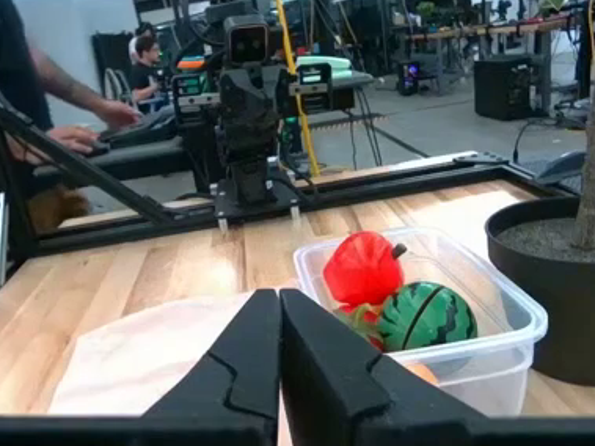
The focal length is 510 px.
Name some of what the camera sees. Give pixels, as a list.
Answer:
- person [19, 54]

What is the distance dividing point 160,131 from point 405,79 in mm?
4509

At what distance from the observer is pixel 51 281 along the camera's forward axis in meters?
0.65

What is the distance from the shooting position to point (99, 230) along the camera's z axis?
30.33 inches

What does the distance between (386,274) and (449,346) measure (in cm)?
10.5

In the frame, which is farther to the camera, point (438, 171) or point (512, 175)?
point (438, 171)

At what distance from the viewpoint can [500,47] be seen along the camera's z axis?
5.08 meters

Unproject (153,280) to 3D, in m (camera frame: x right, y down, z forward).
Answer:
(-0.179, 0.071, 0.613)

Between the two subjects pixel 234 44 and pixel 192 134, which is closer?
pixel 234 44

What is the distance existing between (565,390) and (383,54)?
16.795ft

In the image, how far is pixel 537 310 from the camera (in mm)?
297

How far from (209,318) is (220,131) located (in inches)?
12.69

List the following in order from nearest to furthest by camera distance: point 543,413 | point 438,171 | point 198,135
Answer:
point 543,413, point 438,171, point 198,135

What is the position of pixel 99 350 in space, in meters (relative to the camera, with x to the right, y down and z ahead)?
(-0.190, 0.123, 0.469)

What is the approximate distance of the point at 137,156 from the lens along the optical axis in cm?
111.8

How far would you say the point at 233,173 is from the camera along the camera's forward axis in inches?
29.69

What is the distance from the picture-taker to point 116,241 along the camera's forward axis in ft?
2.48

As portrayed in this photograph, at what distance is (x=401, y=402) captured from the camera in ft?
0.21
